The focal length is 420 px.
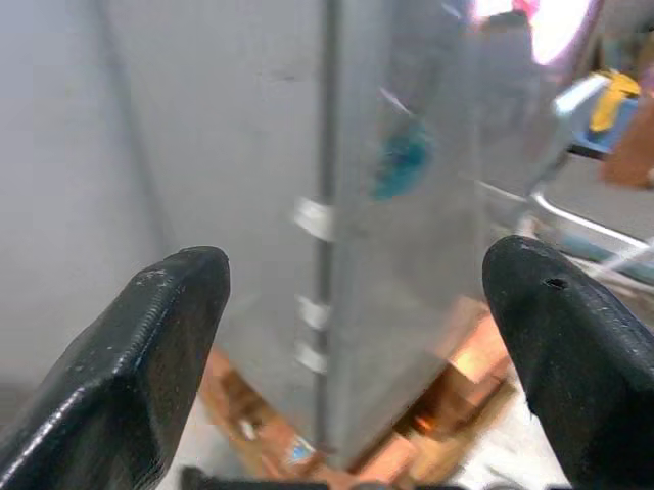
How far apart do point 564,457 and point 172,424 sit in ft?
0.224

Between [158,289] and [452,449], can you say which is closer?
[158,289]

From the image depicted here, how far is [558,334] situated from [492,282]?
2.8 cm

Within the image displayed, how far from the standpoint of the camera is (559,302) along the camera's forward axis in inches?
2.84

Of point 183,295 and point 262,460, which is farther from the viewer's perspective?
point 262,460

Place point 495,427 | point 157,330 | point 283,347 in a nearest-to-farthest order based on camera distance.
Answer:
point 157,330
point 283,347
point 495,427

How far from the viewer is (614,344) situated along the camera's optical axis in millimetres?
61

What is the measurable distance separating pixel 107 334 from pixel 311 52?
0.236 metres

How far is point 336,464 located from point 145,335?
25.66 inches

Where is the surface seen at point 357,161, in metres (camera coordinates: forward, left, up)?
(0.304, -0.018, 0.061)

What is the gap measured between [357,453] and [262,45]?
62.6 centimetres

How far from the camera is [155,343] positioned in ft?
0.208

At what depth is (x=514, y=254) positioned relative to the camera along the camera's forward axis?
0.299ft

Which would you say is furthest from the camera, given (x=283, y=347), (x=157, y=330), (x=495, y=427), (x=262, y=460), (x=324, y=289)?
(x=495, y=427)

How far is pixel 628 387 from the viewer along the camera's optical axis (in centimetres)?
5.8

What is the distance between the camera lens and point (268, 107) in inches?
12.25

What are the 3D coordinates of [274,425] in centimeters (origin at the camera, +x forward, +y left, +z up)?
(74.9, 10.5, -32.2)

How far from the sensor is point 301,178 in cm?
31.8

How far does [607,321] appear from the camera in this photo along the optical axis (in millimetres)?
64

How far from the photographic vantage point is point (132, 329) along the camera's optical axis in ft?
0.205

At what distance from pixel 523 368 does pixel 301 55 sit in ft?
0.780

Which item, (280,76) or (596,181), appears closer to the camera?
(280,76)

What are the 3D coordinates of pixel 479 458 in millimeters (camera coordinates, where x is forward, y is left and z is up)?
(876, -309, -448)
